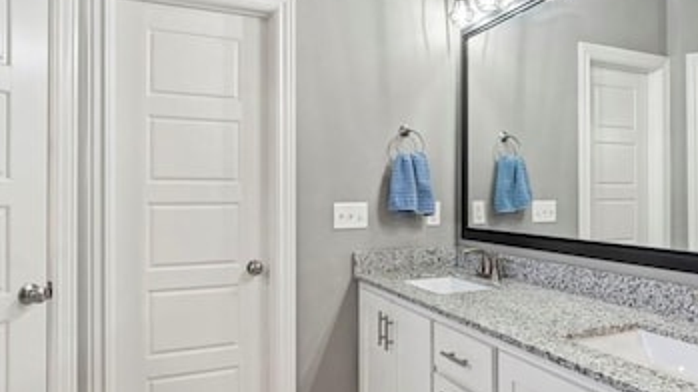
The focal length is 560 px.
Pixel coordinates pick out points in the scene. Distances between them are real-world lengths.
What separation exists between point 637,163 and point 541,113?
0.54 metres

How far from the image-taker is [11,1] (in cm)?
185

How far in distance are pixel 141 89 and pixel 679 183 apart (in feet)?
6.51

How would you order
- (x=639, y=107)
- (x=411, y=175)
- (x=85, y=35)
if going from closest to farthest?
(x=639, y=107)
(x=85, y=35)
(x=411, y=175)

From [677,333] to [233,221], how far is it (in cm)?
174

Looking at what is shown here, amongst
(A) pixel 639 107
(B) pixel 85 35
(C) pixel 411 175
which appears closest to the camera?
(A) pixel 639 107

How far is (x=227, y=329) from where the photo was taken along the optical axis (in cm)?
243

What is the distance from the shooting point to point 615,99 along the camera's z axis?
1.79 metres

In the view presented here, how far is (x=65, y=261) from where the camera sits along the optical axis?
196cm

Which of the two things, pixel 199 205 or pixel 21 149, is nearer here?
pixel 21 149

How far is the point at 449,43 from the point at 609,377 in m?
1.97

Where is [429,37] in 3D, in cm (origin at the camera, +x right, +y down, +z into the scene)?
(40, -77, 266)

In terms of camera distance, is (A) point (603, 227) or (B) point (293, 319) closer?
(A) point (603, 227)

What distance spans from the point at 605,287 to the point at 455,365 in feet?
1.92

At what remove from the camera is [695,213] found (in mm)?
1481

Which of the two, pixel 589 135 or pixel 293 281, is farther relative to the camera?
pixel 293 281

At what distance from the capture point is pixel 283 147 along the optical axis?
2386mm

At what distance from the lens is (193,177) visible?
2.38 metres

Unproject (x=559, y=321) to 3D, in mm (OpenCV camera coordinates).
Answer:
(610, 360, 1533)

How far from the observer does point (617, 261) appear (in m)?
1.74

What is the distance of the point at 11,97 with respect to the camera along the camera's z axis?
185 cm

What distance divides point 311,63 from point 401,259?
38.4 inches

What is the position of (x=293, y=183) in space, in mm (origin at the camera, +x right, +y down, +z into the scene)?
(-223, -55, 2407)
